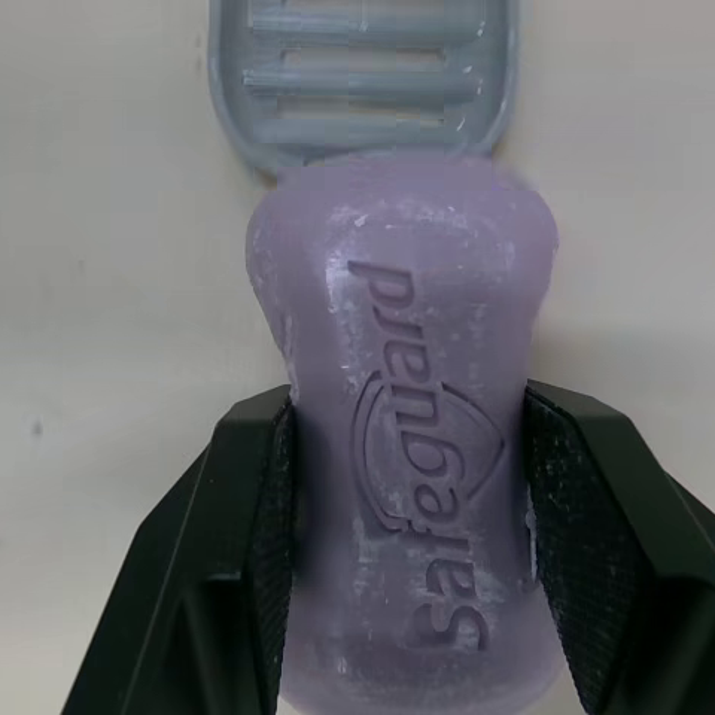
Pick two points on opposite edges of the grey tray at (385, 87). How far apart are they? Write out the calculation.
Real size ≈ 5.5 cm
Endpoints: (210, 87), (513, 87)
Size in the image = 513 − 210 = 303 px
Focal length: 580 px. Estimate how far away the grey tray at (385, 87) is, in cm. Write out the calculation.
Depth = focal length × real size ÷ size in the image = 580 × 5.5 ÷ 303 = 10.5 cm
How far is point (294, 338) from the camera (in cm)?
8.4
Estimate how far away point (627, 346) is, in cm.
9.9
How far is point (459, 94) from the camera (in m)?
0.107
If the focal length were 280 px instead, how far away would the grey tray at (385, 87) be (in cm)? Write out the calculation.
Depth = focal length × real size ÷ size in the image = 280 × 5.5 ÷ 303 = 5.1 cm
